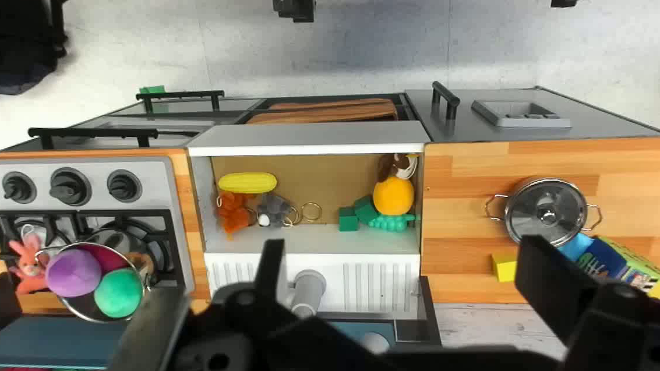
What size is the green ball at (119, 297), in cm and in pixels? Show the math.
Actual size ≈ 6.0 cm
Opposite edges: (111, 271), (125, 315)
Size in pixels = sqrt((125 - 111)^2 + (315 - 271)^2) = 46 px
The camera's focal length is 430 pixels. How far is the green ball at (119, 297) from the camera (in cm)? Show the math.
Depth = focal length * actual size / size in pixels = 430 * 6.0 / 46 = 56.1 cm
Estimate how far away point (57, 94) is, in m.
1.083
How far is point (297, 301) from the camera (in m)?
0.574
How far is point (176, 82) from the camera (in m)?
1.048
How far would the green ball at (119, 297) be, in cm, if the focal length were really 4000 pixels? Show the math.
Depth = focal length * actual size / size in pixels = 4000 * 6.0 / 46 = 521.7 cm
